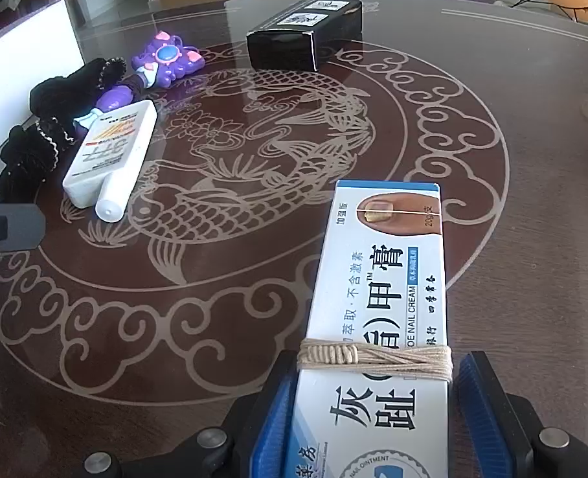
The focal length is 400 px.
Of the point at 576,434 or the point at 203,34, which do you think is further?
the point at 203,34

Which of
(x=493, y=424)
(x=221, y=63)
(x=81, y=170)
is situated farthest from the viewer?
(x=221, y=63)

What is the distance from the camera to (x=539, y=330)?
126 millimetres

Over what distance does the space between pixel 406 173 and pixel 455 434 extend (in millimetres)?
131

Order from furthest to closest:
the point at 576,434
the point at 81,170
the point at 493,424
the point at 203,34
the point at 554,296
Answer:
1. the point at 203,34
2. the point at 81,170
3. the point at 554,296
4. the point at 576,434
5. the point at 493,424

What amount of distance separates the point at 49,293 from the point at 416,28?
382 millimetres

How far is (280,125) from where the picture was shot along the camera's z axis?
244mm

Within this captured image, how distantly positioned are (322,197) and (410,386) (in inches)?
4.51

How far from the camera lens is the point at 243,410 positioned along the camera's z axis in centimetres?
9.3

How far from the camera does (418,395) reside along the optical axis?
0.095 metres

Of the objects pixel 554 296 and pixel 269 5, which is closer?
pixel 554 296

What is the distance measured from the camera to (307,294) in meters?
0.157

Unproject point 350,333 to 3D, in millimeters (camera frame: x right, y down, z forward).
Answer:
(16, 27, 112)

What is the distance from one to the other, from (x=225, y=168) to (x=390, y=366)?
0.514 feet

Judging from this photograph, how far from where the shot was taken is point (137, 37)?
485 millimetres

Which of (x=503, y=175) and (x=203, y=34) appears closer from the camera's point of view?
(x=503, y=175)

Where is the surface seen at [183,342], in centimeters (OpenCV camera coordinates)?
(-4.5, 4.0, 15.2)

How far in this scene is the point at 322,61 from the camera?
0.980ft

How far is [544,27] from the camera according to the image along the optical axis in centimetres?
34.9

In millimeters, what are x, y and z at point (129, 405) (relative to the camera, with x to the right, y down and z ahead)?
(-67, 62, 137)

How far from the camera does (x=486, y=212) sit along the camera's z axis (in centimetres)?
17.0

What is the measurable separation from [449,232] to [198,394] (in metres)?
0.124

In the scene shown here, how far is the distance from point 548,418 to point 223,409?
0.369 ft
